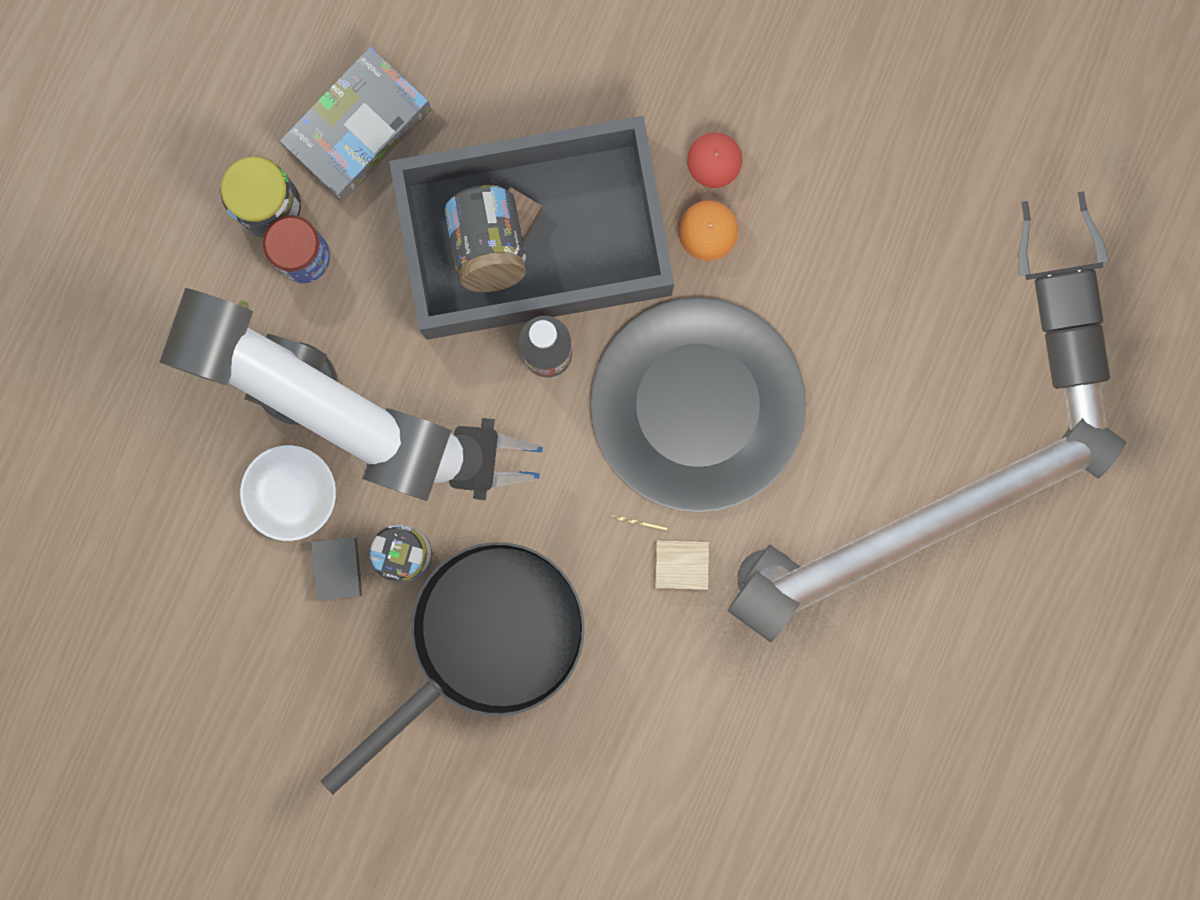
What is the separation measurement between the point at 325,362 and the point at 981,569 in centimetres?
82.2

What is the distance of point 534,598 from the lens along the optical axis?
2984 millimetres

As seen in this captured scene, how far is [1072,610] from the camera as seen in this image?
117.55 inches

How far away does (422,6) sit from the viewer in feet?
9.927

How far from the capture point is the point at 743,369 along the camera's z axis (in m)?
2.998

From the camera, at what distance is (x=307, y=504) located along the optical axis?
299.0 centimetres

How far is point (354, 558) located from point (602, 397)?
352 mm

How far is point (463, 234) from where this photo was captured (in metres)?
2.877

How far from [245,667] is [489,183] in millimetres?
651

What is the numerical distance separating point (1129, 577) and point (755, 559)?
0.452 m

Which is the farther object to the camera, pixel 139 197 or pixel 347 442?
pixel 139 197

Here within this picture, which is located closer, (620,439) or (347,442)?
(347,442)

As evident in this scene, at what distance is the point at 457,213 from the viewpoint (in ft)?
9.479

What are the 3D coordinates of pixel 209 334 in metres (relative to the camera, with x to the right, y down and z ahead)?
(-0.393, -0.116, 2.509)

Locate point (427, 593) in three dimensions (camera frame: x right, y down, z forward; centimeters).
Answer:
(-20.3, 16.9, 294.1)

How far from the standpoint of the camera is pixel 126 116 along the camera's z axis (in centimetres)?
302.0
